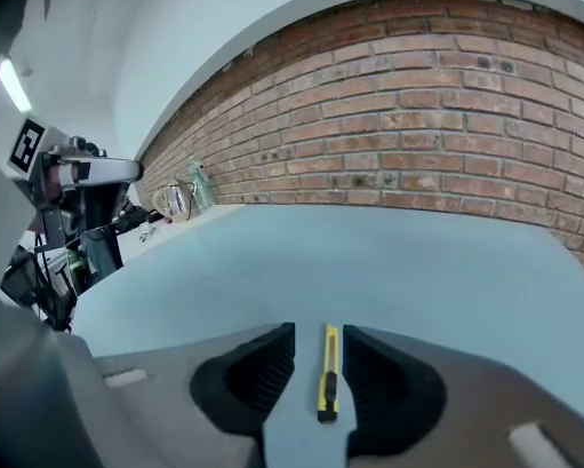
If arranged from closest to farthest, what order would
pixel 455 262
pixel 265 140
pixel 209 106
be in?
pixel 455 262 → pixel 265 140 → pixel 209 106

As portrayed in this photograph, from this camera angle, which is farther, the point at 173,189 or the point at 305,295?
the point at 173,189

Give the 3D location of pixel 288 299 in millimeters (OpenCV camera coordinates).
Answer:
(-6, 96, 248)

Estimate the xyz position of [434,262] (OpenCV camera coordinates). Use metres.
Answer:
(0.239, 0.046, 0.231)

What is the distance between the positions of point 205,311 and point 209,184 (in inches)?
34.81

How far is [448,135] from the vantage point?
0.312m

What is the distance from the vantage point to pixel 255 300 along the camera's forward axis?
0.853 feet

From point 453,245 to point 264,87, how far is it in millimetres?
788

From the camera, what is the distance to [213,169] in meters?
0.951

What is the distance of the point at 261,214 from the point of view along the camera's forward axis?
0.665 m

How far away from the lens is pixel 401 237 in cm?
32.6

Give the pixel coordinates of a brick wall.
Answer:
(463,125)

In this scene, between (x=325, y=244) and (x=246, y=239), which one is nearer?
(x=325, y=244)

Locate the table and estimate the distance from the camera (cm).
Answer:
[428,262], 23.7 cm

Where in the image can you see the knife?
(327, 374)

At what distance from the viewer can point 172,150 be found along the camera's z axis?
1188 millimetres

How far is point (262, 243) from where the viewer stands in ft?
1.442

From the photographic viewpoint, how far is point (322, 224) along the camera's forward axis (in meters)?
0.470

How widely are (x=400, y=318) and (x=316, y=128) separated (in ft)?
1.906

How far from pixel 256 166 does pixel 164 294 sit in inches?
24.09
